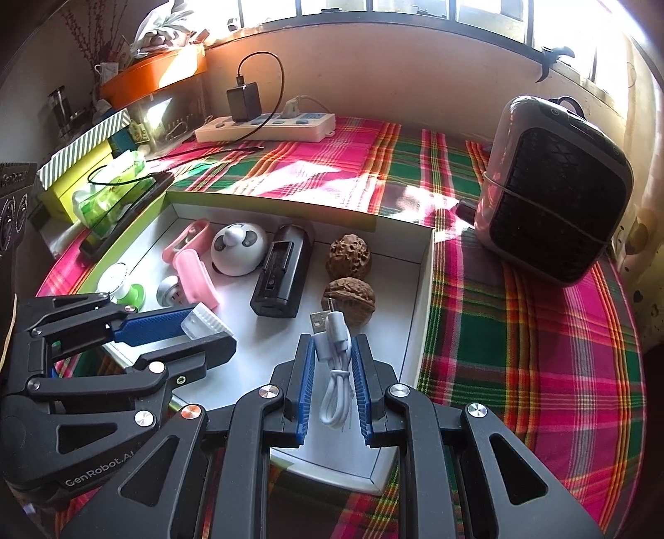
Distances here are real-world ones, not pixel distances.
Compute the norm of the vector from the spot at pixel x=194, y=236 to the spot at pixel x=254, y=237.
~5.4 centimeters
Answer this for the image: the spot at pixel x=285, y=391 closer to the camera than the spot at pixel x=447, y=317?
Yep
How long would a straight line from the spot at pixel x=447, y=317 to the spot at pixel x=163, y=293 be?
~18.6 centimeters
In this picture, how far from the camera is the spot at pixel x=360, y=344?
~10.9 centimeters
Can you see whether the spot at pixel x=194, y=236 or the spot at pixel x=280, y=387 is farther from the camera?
The spot at pixel x=194, y=236
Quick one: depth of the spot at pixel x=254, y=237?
~17.2 centimeters
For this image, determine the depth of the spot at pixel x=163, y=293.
~14.3 centimeters
